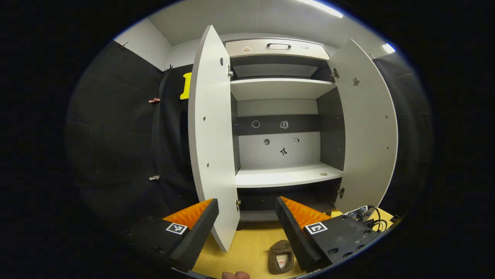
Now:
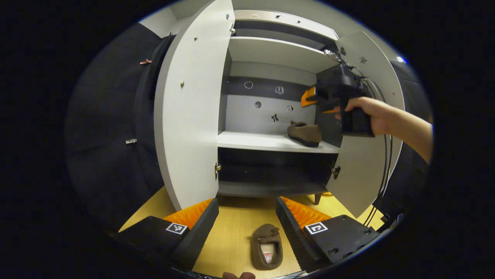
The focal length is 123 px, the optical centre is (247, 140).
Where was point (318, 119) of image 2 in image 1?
[323, 146]
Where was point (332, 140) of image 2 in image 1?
[336, 163]
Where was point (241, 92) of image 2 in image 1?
[250, 132]
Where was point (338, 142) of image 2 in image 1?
[341, 165]
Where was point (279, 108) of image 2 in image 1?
[286, 142]
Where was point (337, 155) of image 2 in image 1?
[341, 178]
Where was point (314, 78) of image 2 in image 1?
[314, 104]
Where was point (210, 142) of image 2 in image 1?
[230, 186]
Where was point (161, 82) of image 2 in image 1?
[195, 168]
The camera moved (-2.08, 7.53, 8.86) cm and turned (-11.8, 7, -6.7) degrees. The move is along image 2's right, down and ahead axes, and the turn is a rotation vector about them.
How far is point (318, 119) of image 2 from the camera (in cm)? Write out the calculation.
Same point in image 1: (323, 146)
Lens distortion: too large to triangulate
Estimated depth ≈ 58.6 cm
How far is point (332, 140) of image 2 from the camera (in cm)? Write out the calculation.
Same point in image 1: (336, 163)
Lens distortion: too large to triangulate
Estimated depth ≈ 45.6 cm
